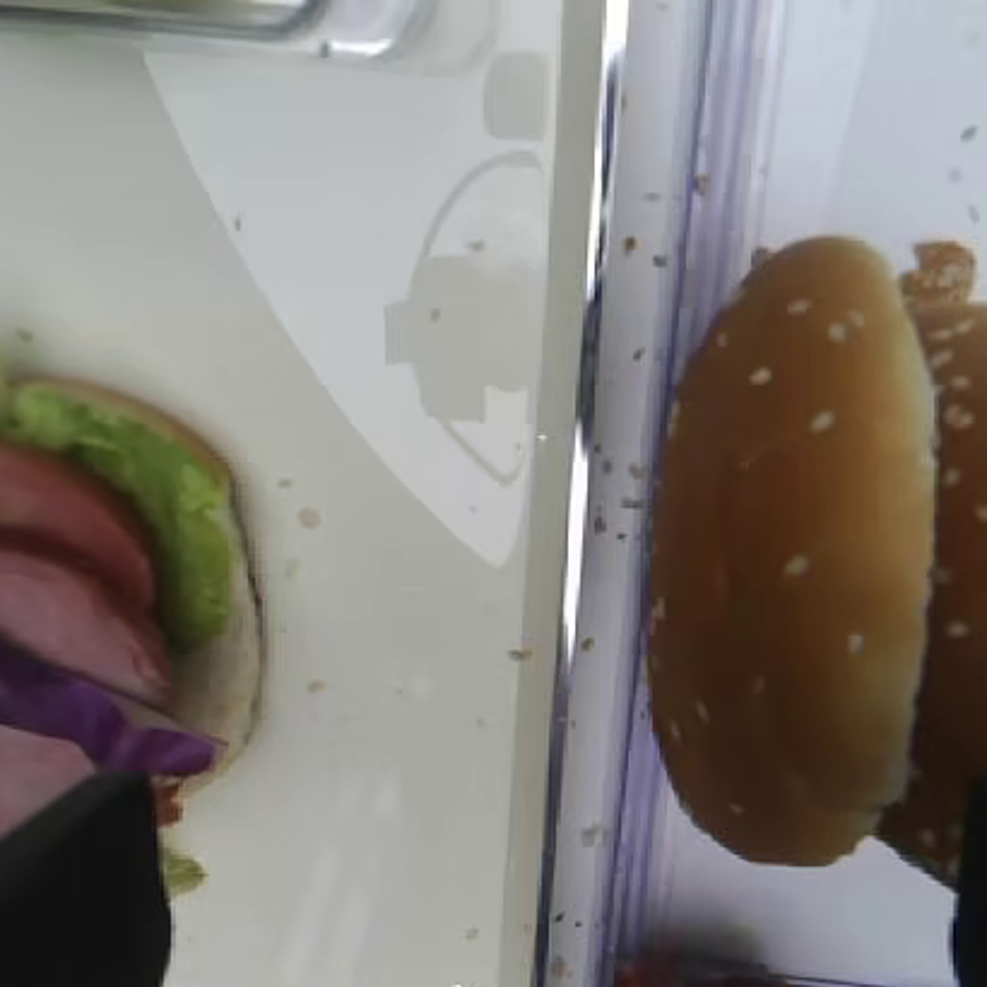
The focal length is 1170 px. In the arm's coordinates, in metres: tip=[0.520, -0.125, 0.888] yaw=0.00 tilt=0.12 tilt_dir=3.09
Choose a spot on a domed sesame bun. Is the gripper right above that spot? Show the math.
Domed sesame bun: at (793, 511)
Spot straight below the gripper: (627, 493)
Gap right in the image ≈ 0.024 m
Gap up in the image ≈ 0.027 m
Image right, in the arm's axes = (cos(yaw), sin(yaw)) = (cos(0.00), sin(0.00)) = (1.000, 0.000)
Image up, in the arm's axes = (-sin(yaw), cos(yaw)) = (0.000, 1.000)
Move = gap right · image right + gap up · image up = 0.024 · (1.000, 0.000) + 0.027 · (0.000, 1.000) = (0.024, 0.027) m
Target = tip + move = (0.520, -0.125) + (0.024, 0.027) = (0.544, -0.098) m
Distance to move = √(0.024² + 0.027²) = 0.036 m
Lined up (within 0.02 m)? 0.036 ≥ 0.02, so no
